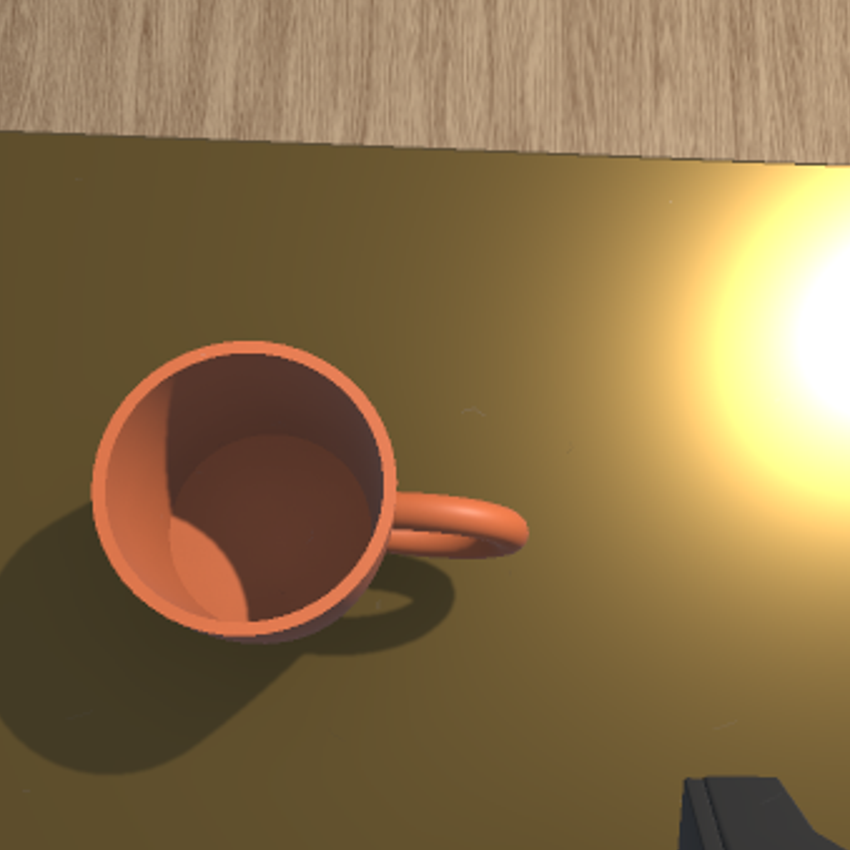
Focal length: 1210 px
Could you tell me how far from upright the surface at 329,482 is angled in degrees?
90 deg.
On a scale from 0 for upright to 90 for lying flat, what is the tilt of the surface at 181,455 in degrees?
6 deg.
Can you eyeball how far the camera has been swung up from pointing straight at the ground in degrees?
16 deg.
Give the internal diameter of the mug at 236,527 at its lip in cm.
6.7 cm.
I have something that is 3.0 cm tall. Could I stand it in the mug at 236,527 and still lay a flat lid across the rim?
Yes.
